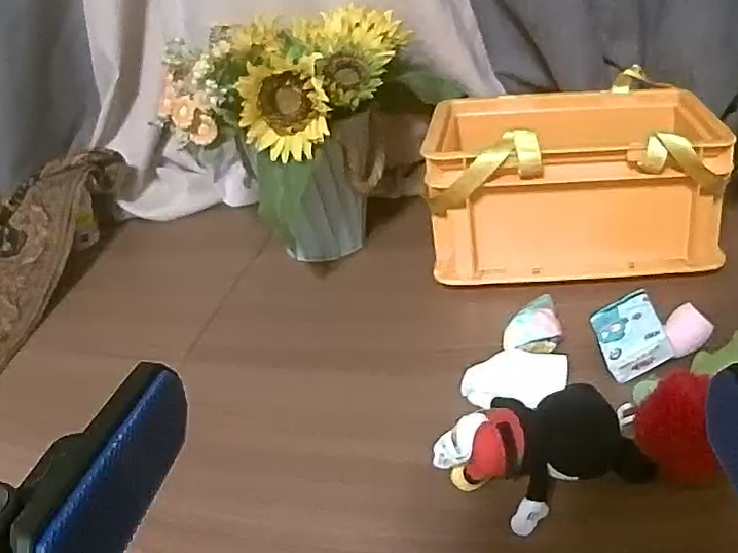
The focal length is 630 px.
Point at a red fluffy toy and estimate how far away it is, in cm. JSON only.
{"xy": [671, 419], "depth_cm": 35.7}
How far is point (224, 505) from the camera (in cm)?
37.7
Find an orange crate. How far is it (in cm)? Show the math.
Pixel: (577, 188)
Endpoints: (425, 187), (734, 168)
Span in pixels = √((734 − 425)² + (187 − 168)²) = 310 px
True span ≈ 28.3 cm
Depth = focal length × true span ÷ span in pixels = 630 × 28.3 ÷ 310 = 57.5 cm
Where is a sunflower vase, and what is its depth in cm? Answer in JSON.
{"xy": [318, 147], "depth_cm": 56.6}
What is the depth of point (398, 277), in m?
0.645
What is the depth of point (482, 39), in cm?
81.1
